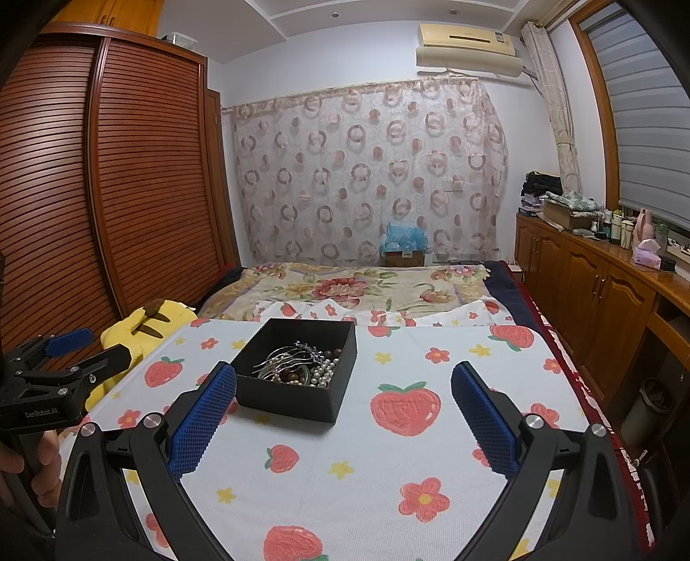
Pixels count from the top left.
Q1. What depth would a depth sensor at the camera report for the silver hair comb located at <287, 357> in m? A rough figure will do.
A1. 0.3

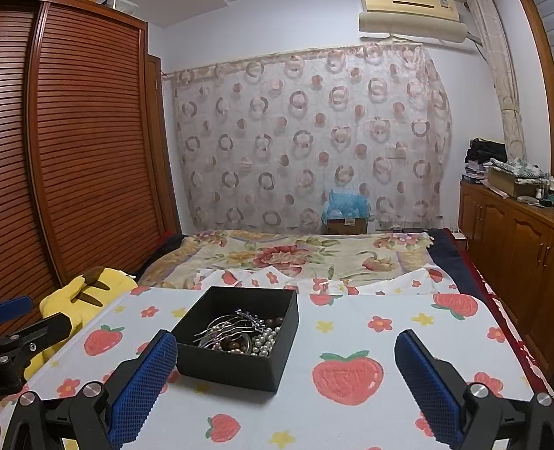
Q2. What depth would a depth sensor at the camera report for the cardboard box located at <346, 225> in m? A rough figure will do.
A2. 1.9

